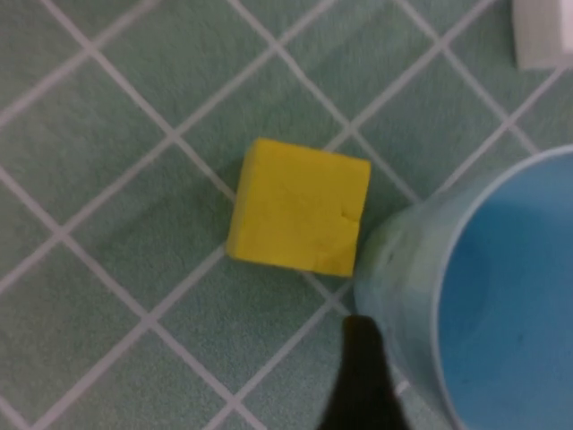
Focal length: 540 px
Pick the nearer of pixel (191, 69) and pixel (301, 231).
pixel (301, 231)
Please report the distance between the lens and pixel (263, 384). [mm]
195 mm
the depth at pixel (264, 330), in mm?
197 mm
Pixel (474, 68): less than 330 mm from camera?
yes
